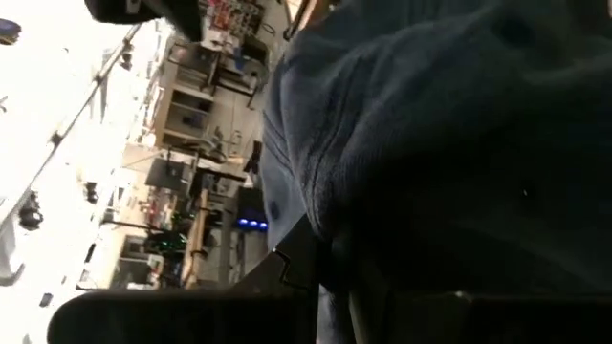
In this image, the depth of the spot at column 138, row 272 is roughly 3.76 metres.
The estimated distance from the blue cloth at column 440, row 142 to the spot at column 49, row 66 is 3.99 metres.
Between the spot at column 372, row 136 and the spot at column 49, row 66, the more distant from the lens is the spot at column 49, row 66.
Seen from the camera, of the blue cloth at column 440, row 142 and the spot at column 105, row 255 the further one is the spot at column 105, row 255.
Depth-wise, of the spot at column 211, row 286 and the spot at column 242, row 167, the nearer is the spot at column 211, row 286.
